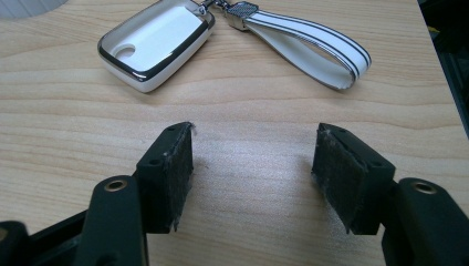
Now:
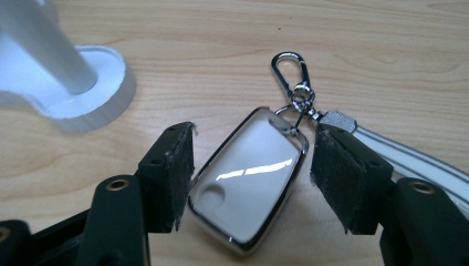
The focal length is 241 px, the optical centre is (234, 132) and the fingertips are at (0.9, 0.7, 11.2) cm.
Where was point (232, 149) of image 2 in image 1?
[150, 22]
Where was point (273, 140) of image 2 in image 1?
[186, 18]
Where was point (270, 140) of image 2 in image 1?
[183, 18]
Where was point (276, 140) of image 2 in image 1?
[188, 18]
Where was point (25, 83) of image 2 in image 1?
out of view
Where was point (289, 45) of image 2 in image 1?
out of view
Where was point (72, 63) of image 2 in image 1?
out of view
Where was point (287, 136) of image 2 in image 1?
[198, 15]
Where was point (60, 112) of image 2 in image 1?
out of view
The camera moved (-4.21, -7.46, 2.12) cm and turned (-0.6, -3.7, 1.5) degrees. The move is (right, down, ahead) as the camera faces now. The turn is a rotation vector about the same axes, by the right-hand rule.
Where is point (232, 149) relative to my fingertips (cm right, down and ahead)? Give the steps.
Match in image 1: (150, 22)
Lens distortion: small
Corrected for the turn = (150, 22) rotated by (0.6, 3.7, -1.5) degrees = (164, 23)
Disparity in y = 23 - 149 = -126 px
Pixels from centre = 23 - 132 = -109 px
Depth = (focal length * move down - pixels from centre * move ahead) / disparity = (241 * (-7.46) - (-109) * 2.12) / (-126) = (-1797.86 - (-231.08)) / (-126) = -1566.78 / (-126) = 12.4 cm
Right of the camera = (x - centre x) * depth / focal length = (232 - 234) * 12.4 / 241 = -0.1 cm
Down from the camera = (y - centre y) * depth / focal length = (149 - 132) * 12.4 / 241 = 0.9 cm
From the fingertips = (right, down, depth) - fingertips = (-0.1, 0.9, 12.4) - (0.9, 0.7, 11.2) = (-1.0, 0.2, 1.2) cm
Is that point where the fingertips would close? maybe
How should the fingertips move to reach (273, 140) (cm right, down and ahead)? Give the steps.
Match in image 1: (186, 18)
Lens distortion: small
Corrected for the turn = (186, 18) rotated by (0.6, 3.7, -1.5) degrees = (199, 17)
Disparity in y = 17 - 140 = -123 px
Pixels from centre = 17 - 132 = -115 px
Depth = (focal length * move down - pixels from centre * move ahead) / disparity = (241 * (-7.46) - (-115) * 2.12) / (-123) = (-1797.86 - (-243.8)) / (-123) = -1554.06 / (-123) = 12.6 cm
Right of the camera = (x - centre x) * depth / focal length = (273 - 234) * 12.6 / 241 = 2.0 cm
Down from the camera = (y - centre y) * depth / focal length = (140 - 132) * 12.6 / 241 = 0.4 cm
From the fingertips = (right, down, depth) - fingertips = (2.0, 0.4, 12.6) - (0.9, 0.7, 11.2) = (1.1, -0.3, 1.4) cm
Is that point where the fingertips would close? maybe
